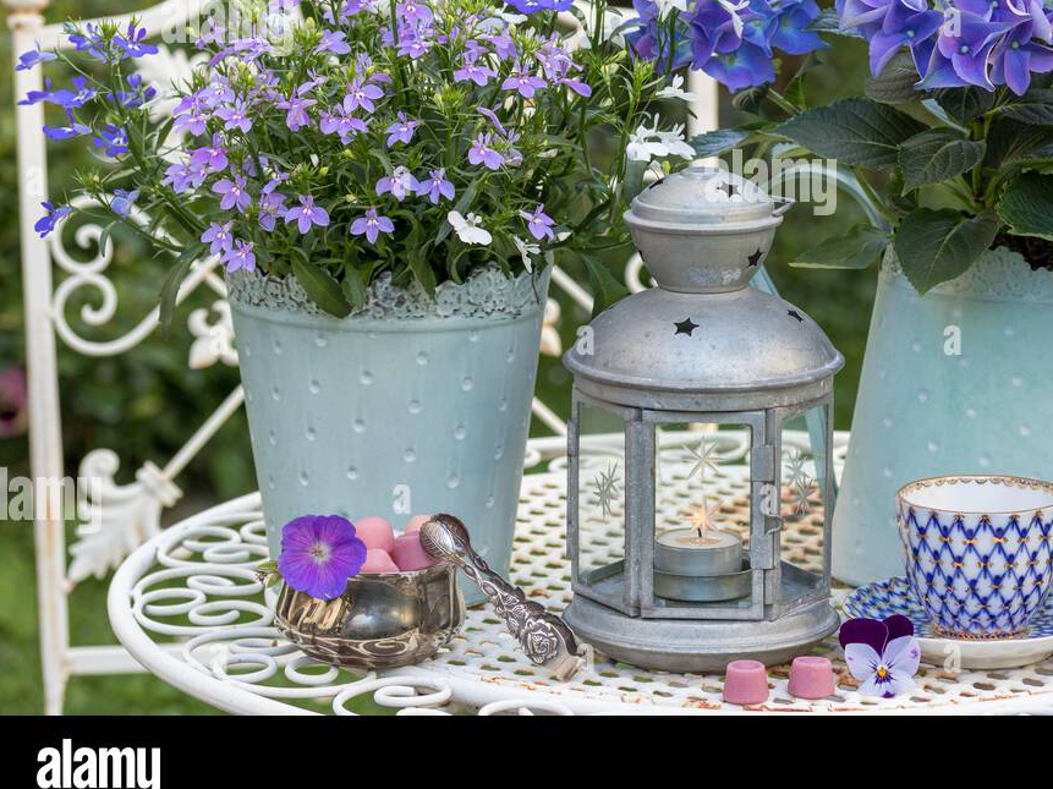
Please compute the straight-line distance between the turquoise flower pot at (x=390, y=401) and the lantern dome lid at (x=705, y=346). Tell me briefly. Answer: Estimated: 0.15 metres.
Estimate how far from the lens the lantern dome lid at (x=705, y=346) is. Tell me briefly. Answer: Looks like 1.25 metres.
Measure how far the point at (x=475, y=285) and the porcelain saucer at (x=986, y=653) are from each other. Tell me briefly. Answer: Looks like 0.27 metres.
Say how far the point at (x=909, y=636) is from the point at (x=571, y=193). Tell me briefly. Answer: Straight line: 0.25 metres.
